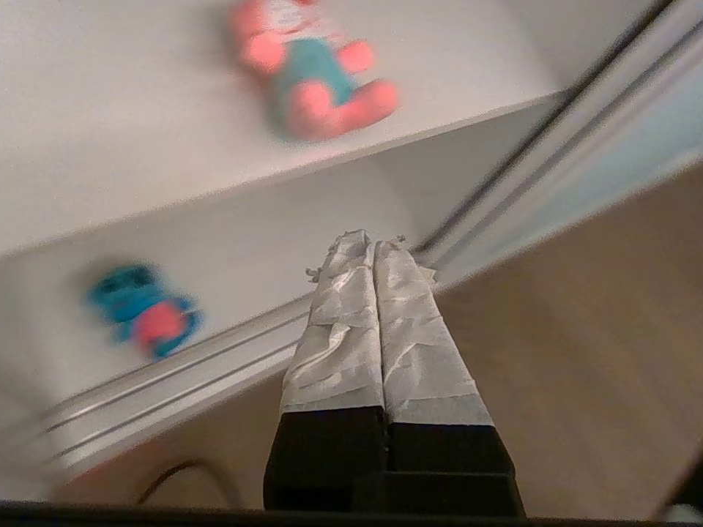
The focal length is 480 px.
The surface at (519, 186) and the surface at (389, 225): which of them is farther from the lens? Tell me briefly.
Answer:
Probably the surface at (389, 225).
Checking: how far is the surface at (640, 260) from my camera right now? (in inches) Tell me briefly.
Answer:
Roughly 56.1 inches from the viewpoint.
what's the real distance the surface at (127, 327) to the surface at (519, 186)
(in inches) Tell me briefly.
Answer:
roughly 25.2 inches
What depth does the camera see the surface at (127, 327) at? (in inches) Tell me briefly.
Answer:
Close to 28.0 inches.
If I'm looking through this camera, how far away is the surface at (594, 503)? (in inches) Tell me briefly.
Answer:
Roughly 39.3 inches.
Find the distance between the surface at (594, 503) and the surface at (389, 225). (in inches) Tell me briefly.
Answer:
About 28.2 inches, straight-line.
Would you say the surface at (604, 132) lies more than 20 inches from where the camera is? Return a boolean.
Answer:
true
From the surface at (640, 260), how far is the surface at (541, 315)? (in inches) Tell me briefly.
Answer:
They're about 17.5 inches apart.
